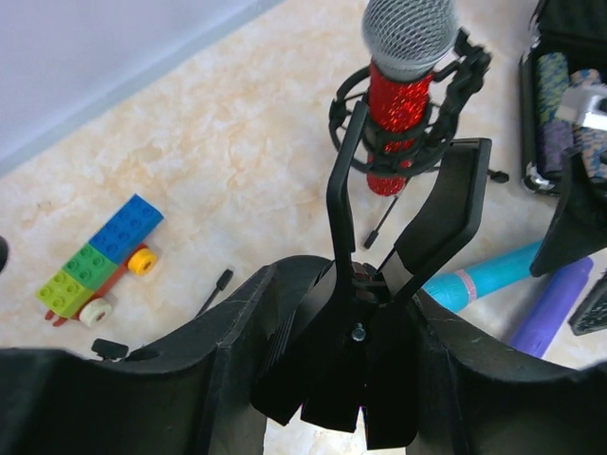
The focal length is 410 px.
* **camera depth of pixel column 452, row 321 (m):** 0.094
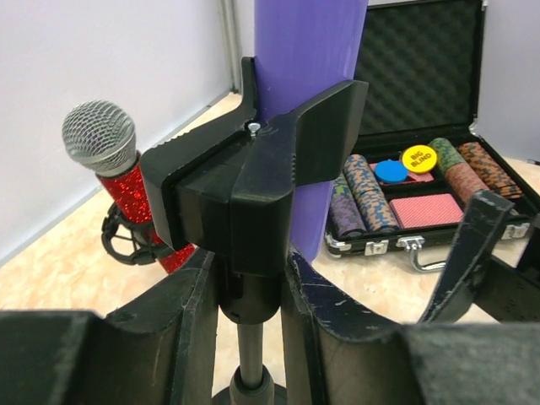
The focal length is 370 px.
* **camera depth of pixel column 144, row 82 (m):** 0.687
